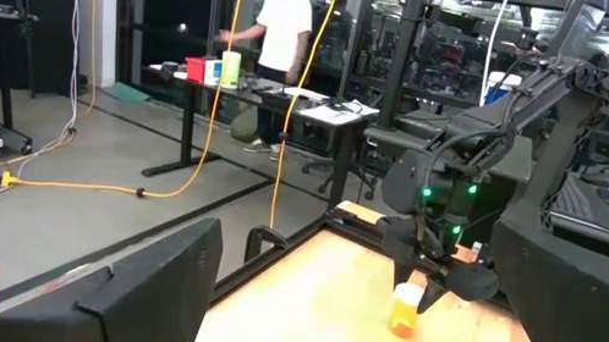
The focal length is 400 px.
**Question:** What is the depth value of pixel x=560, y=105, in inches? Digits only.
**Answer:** 23.1

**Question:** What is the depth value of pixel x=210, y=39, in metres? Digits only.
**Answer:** 4.092

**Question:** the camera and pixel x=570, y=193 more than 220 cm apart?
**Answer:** no

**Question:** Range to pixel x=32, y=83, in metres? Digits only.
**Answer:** 3.904

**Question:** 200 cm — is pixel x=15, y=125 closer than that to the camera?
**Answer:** no

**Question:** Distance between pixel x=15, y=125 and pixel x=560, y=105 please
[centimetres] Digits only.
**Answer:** 408.0

